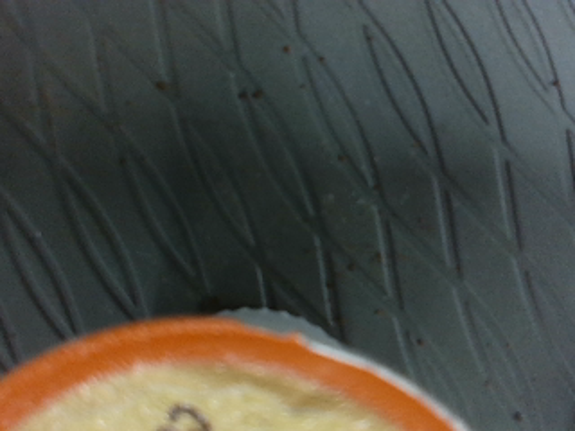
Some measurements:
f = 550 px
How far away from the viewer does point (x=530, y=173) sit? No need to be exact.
In this image, the depth of point (x=530, y=173) is roughly 3 inches.
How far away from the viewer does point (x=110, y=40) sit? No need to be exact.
In this image, the depth of point (x=110, y=40) is roughly 3 inches.
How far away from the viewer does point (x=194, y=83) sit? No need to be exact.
In this image, the depth of point (x=194, y=83) is roughly 3 inches.
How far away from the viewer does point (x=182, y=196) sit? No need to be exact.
In this image, the depth of point (x=182, y=196) is roughly 3 inches.
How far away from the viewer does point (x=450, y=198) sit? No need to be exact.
In this image, the depth of point (x=450, y=198) is roughly 3 inches.
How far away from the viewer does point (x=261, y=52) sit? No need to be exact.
In this image, the depth of point (x=261, y=52) is roughly 3 inches.
